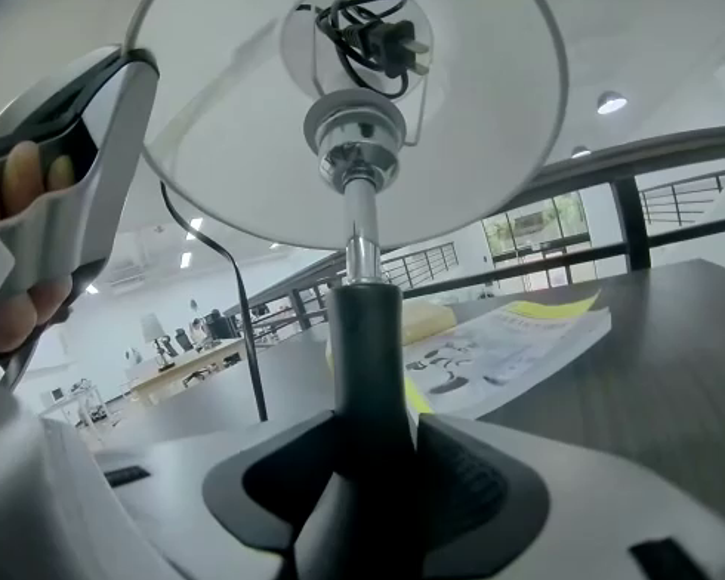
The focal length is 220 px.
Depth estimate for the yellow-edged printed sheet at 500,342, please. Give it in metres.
The estimated depth of the yellow-edged printed sheet at 500,342 from the camera is 0.240 metres.
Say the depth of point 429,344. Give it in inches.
Seen from the camera, point 429,344 lies at a depth of 12.4 inches.
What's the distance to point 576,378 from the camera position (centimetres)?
From the viewpoint of this photo, point 576,378 is 14.5 centimetres away.
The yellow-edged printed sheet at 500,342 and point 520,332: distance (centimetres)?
The 3D distance between the yellow-edged printed sheet at 500,342 and point 520,332 comes to 3.3 centimetres.
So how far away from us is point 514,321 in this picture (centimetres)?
In this image, the depth of point 514,321 is roughly 27.7 centimetres.
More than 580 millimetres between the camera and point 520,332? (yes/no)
no
